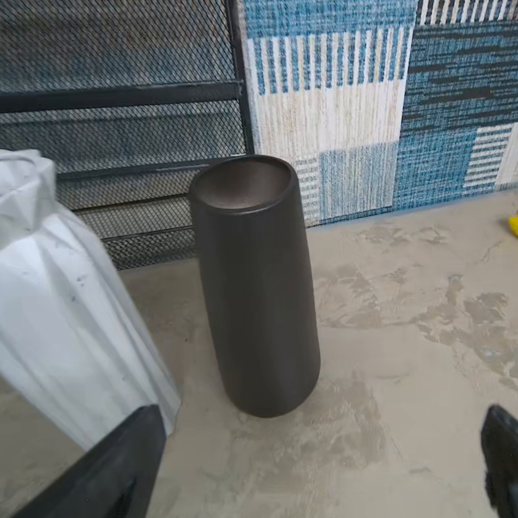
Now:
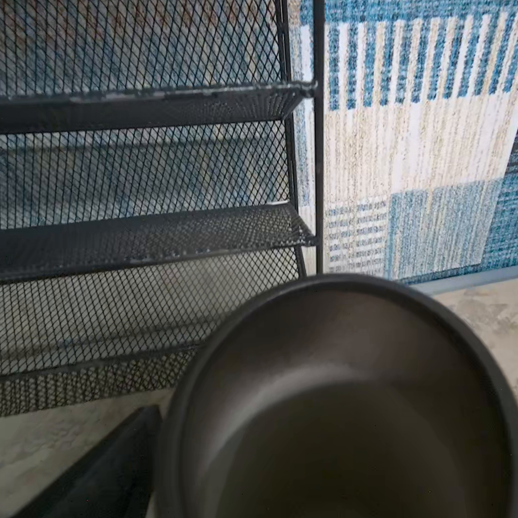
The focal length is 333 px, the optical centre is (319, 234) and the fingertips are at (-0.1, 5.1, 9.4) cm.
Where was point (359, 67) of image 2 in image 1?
[288, 65]
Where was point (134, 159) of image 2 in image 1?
[138, 127]
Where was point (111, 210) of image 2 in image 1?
[122, 162]
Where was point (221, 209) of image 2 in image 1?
[200, 161]
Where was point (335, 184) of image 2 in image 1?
[279, 145]
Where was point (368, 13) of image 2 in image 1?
[290, 30]
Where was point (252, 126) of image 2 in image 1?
[218, 104]
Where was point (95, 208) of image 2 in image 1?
[111, 160]
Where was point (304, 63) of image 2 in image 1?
[251, 62]
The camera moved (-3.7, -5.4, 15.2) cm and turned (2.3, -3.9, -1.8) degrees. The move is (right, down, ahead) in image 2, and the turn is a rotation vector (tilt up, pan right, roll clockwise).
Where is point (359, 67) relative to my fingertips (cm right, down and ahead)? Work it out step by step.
Same point in image 1: (288, 65)
Lens distortion: small
With the camera's turn undone = (288, 65) rotated by (-2.3, 3.9, 1.8) degrees = (316, 82)
Disparity in x = 316 - 359 = -43 px
Pixels from centre = 316 - 319 = -3 px
Depth = (focal length × move right - pixels from centre × move ahead) / disparity = (333 × (-3.7) - (-3) × 15.2) / (-43) = (-1232.1 - (-45.6)) / (-43) = -1186.5 / (-43) = 27.6 cm
Right of the camera ≈ 3.3 cm
Down from the camera ≈ -12.9 cm
From the fingertips = (right, down, depth) - fingertips = (3.3, -12.9, 27.6) - (-0.1, 5.1, 9.4) = (3.4, -18.0, 18.2) cm
Between the fingers? no
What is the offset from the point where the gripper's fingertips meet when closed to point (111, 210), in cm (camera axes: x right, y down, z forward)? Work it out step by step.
Same point in image 1: (122, 162)
Lens distortion: small
With the camera's turn undone = (122, 162) rotated by (-2.3, 3.9, 1.8) degrees = (155, 173)
Disparity in x = 155 - 111 = 44 px
Pixels from centre = 155 - 319 = -164 px
Depth = (focal length × move right - pixels from centre × move ahead) / disparity = (333 × (-3.7) - (-164) × 15.2) / 44 = (-1232.1 - (-2492.8)) / 44 = 1260.7 / 44 = 28.7 cm
Right of the camera ≈ -17.9 cm
Down from the camera ≈ -1.9 cm
From the fingertips = (right, down, depth) - fingertips = (-17.9, -1.9, 28.7) - (-0.1, 5.1, 9.4) = (-17.8, -7.0, 19.3) cm
Between the fingers? no
